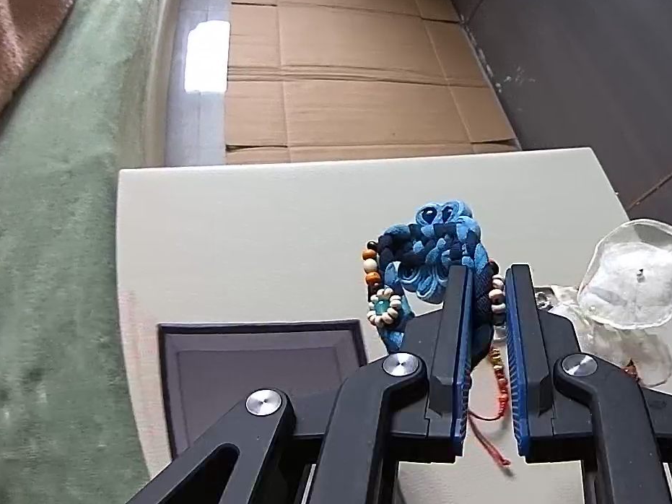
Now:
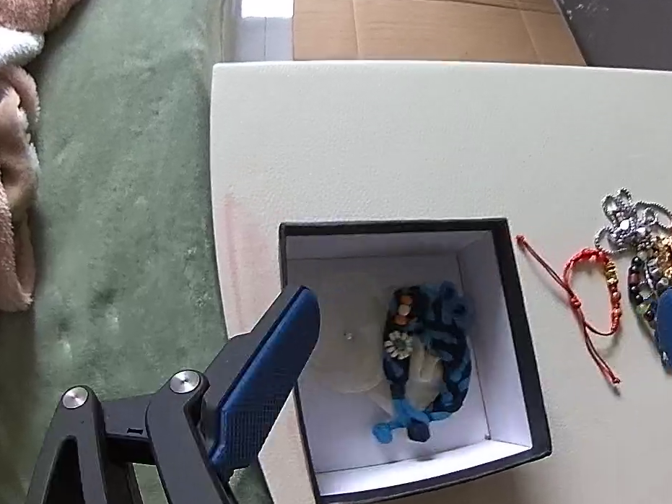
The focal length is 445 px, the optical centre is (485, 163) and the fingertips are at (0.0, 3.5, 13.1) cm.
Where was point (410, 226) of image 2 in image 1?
[282, 327]
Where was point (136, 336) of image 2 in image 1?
[62, 410]
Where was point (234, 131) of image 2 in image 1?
[138, 234]
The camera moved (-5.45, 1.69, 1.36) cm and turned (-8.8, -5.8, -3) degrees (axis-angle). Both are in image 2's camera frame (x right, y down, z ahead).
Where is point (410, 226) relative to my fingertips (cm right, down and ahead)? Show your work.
Same point in image 1: (282, 327)
Lens distortion: too large to triangulate
Depth ≈ 19.1 cm
Right of the camera = (x - centre x) * depth / focal length = (410 - 485) * 19.1 / 445 = -3.2 cm
Down from the camera = (y - centre y) * depth / focal length = (226 - 163) * 19.1 / 445 = 2.7 cm
Offset = (right, down, depth) - fingertips = (-3.2, 2.7, 19.1) - (0.0, 3.5, 13.1) = (-3.2, -0.8, 6.0) cm
Between the fingers? no
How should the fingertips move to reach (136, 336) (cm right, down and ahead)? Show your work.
Same point in image 1: (62, 410)
Lens distortion: too large to triangulate
Depth ≈ 15.6 cm
Right of the camera ≈ -17.2 cm
Down from the camera ≈ 8.5 cm
Offset = (right, down, depth) - fingertips = (-17.2, 8.5, 15.6) - (0.0, 3.5, 13.1) = (-17.2, 5.0, 2.5) cm
Between the fingers? no
